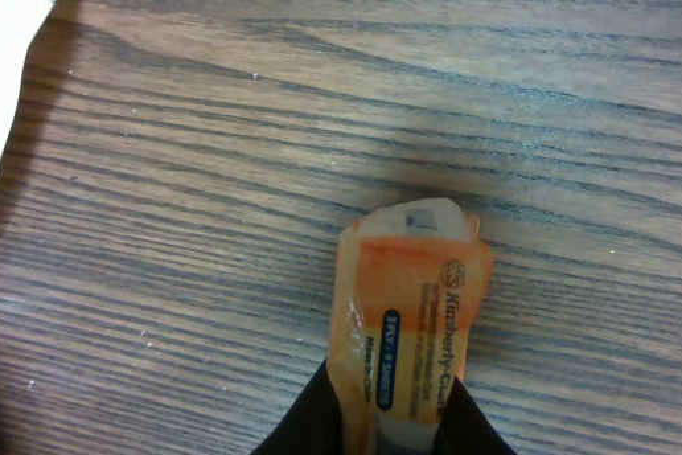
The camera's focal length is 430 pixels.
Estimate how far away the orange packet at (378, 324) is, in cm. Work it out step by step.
True span ~ 2.2 cm
Opposite edges: (330, 319), (467, 334)
Span in the image = sqrt((467 - 330)**2 + (334 - 319)**2) = 138 px
Depth = focal length * true span / span in the image = 430 * 2.2 / 138 = 6.9 cm
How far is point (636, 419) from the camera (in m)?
0.11
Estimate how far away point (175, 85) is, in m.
0.12
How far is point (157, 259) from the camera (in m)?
0.13
